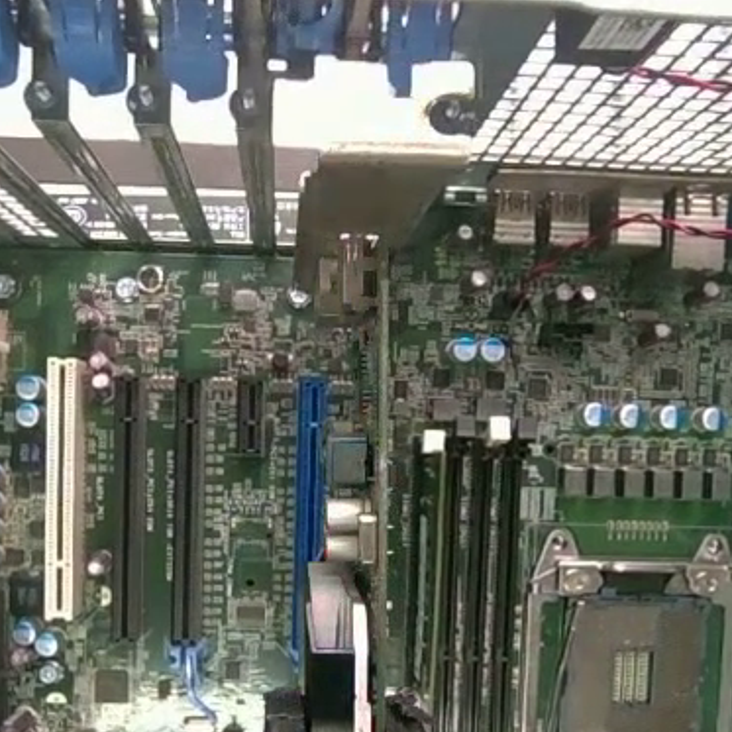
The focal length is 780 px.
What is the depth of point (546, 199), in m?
0.246
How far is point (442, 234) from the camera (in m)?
0.261
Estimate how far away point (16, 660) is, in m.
0.254
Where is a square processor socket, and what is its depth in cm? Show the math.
Pixel: (636, 648)
Edge pixels: (566, 674), (703, 682)
Span in the image = √((703 - 566)² + (682 - 674)²) = 137 px
Real span ≈ 4.9 cm
Distance from the camera = focal length × real span / span in the image = 780 × 4.9 / 137 = 27.9 cm
